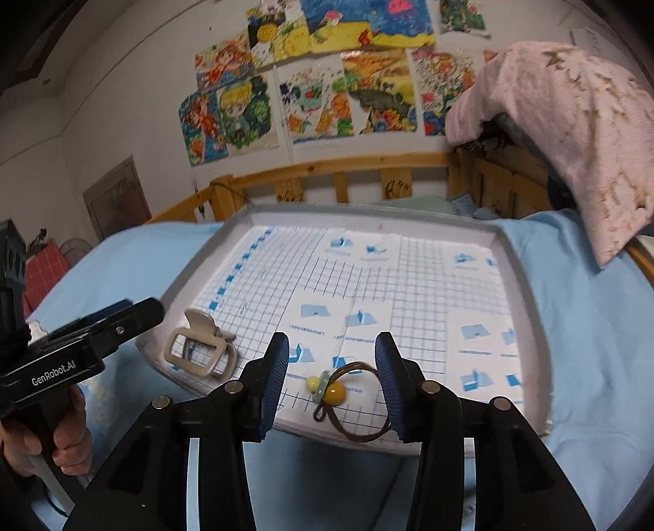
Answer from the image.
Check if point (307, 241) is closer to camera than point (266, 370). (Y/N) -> N
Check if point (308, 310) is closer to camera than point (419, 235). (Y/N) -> Y
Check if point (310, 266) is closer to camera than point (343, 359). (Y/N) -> N
